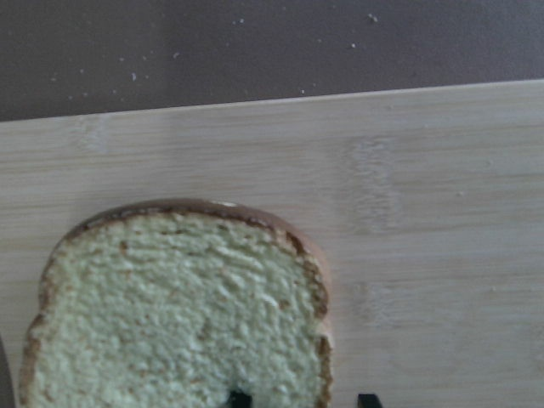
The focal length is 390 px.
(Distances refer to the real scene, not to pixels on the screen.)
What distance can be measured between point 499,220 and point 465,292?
3.1 centimetres

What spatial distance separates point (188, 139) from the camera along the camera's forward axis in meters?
0.157

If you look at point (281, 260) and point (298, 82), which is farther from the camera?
point (298, 82)

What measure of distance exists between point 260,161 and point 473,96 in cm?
8.6

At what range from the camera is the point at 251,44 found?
168 mm

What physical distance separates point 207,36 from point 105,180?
7.5 centimetres

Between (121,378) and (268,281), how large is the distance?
0.064m

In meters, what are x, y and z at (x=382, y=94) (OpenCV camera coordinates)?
(0.043, -0.042, 0.153)

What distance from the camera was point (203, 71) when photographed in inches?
6.69

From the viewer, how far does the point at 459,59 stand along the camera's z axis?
165 mm

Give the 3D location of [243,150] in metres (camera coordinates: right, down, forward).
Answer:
(-0.012, -0.021, 0.156)

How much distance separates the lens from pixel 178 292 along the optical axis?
13.9cm

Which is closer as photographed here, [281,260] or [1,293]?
[281,260]

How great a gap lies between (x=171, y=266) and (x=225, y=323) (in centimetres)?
2.8

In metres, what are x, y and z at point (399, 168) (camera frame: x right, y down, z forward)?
(0.049, -0.013, 0.154)

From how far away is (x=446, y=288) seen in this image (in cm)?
15.5

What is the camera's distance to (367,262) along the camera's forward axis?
15.6 centimetres

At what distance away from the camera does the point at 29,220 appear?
161 mm

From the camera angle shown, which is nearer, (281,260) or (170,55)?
(281,260)

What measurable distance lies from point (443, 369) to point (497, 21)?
145 mm

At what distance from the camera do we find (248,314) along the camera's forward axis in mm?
140
